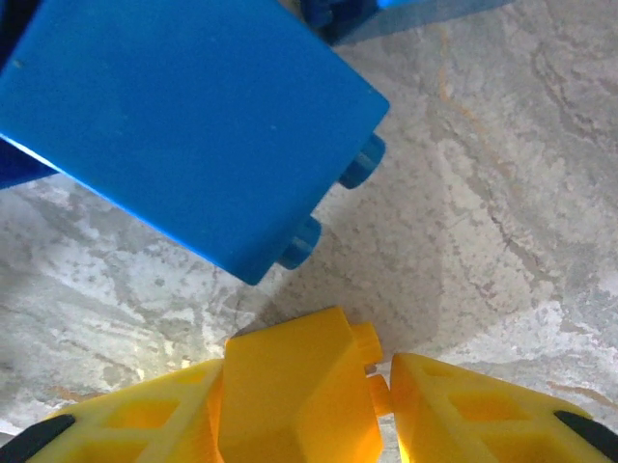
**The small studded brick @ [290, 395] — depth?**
0.070 metres

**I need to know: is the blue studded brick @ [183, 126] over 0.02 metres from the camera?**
yes

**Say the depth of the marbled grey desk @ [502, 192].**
0.091 metres

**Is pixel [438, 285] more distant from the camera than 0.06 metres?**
yes

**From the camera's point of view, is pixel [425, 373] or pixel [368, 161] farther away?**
pixel [425, 373]

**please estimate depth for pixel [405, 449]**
0.081 metres

